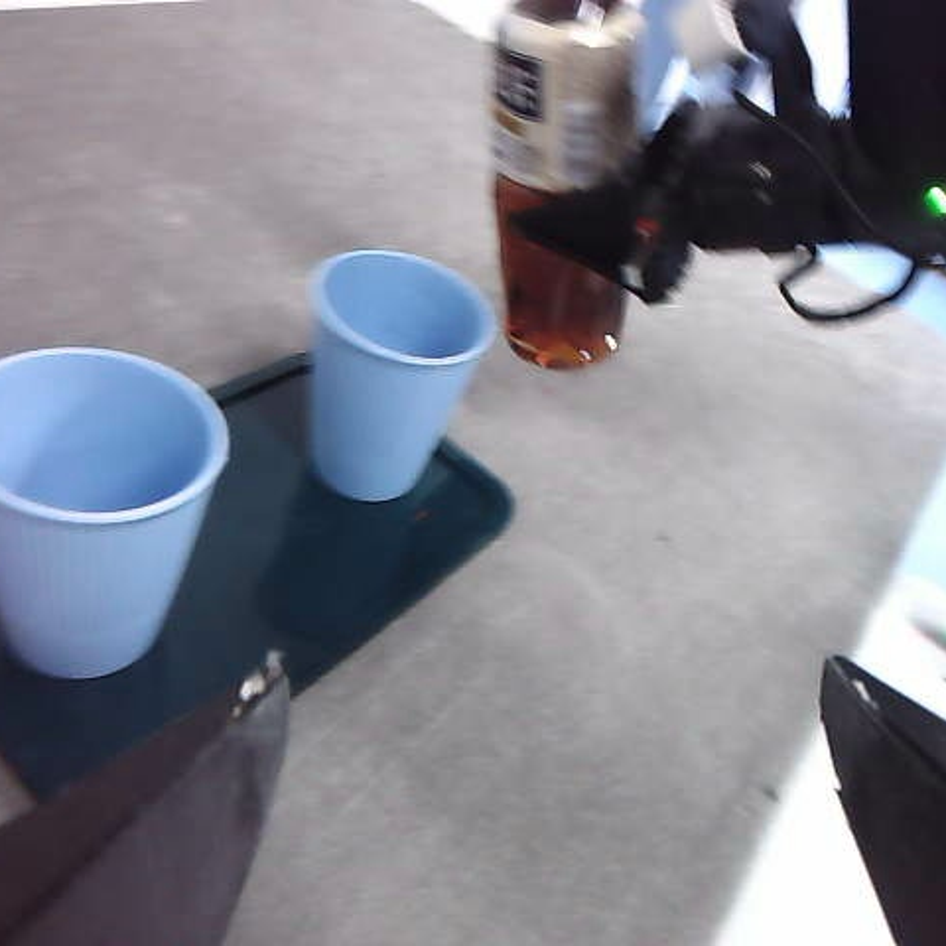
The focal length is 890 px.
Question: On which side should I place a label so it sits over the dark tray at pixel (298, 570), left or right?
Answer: left

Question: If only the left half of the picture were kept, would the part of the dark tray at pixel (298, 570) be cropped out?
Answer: no

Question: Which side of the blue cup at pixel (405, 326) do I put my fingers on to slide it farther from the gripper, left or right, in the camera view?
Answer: right

